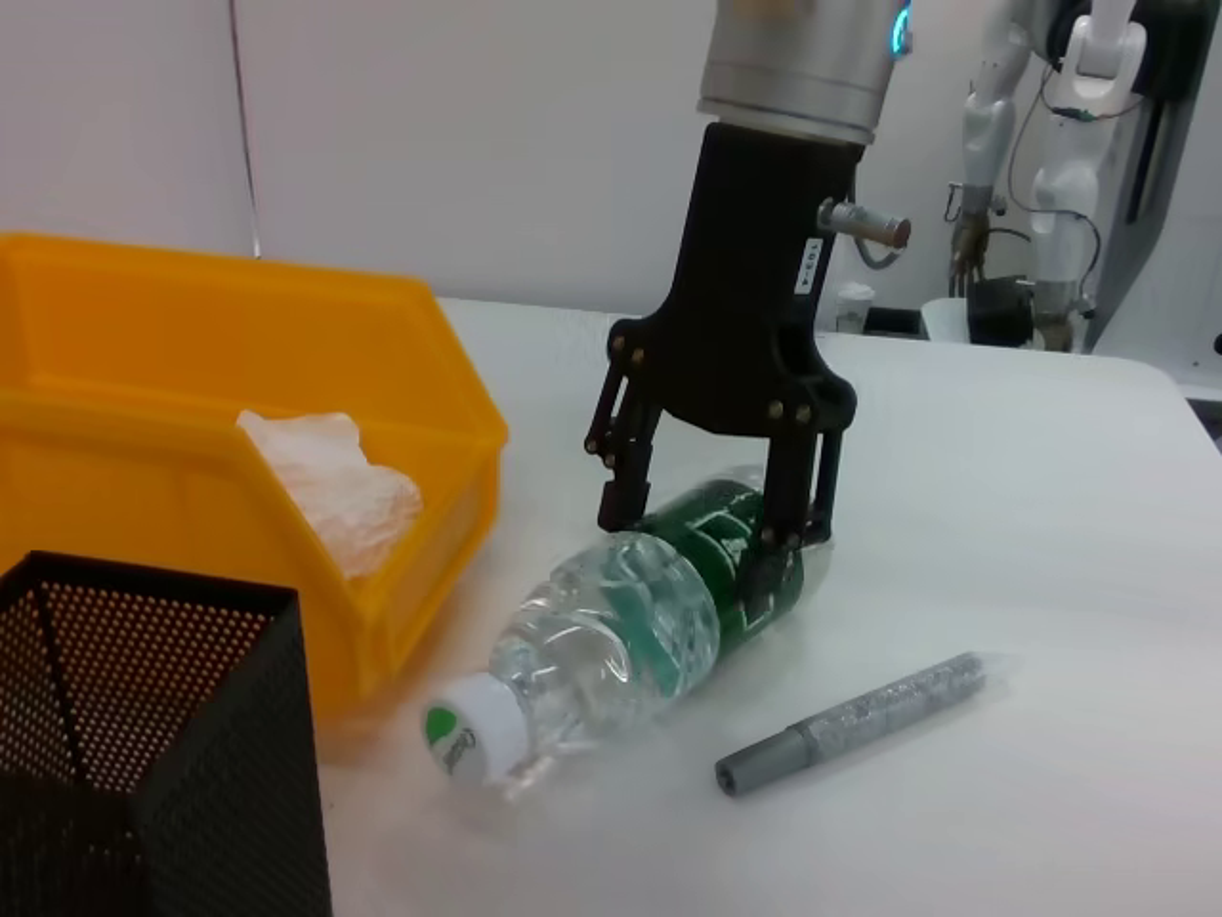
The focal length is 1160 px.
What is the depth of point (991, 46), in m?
2.203
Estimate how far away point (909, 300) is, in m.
2.586
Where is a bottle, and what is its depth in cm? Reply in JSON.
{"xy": [634, 619], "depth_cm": 36.1}
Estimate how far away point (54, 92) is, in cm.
57.8
